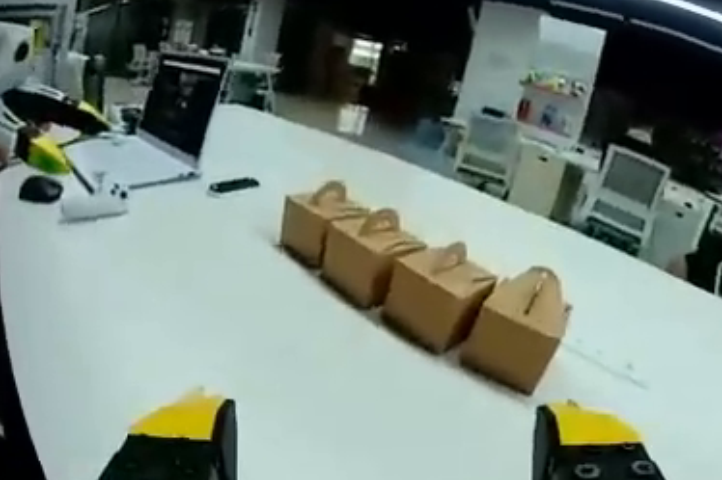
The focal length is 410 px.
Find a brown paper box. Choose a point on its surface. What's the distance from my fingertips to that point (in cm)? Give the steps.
Where the fingertips would meet: at (417, 383), depth ~ 12.8 cm
Brown paper box: at (363, 247), depth ~ 50.1 cm
Ahead = object depth - fingertip depth = 50.1 - 12.8 = 37.3 cm
Right of the fingertips ~ -3.6 cm
Down from the fingertips ~ -1.8 cm
Total distance = sqrt(ahead**2 + right**2 + down**2) = sqrt(37.3**2 + (-3.6)**2 + (-1.8)**2) = 37.5 cm
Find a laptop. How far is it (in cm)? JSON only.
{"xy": [157, 155], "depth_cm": 86.4}
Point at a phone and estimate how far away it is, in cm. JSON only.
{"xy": [230, 186], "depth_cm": 79.2}
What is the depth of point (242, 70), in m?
5.179
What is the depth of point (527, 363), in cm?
40.3
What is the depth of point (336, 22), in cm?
507.4
